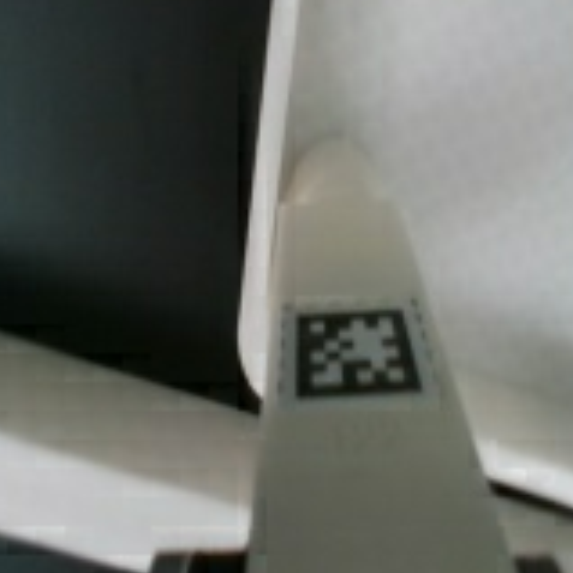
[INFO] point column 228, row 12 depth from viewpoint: 6.7 inches.
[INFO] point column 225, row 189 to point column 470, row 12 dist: 3.2 inches.
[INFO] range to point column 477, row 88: 6.6 inches.
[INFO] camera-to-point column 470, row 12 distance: 6.4 inches.
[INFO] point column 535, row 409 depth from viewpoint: 7.1 inches.
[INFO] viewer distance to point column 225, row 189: 7.2 inches.
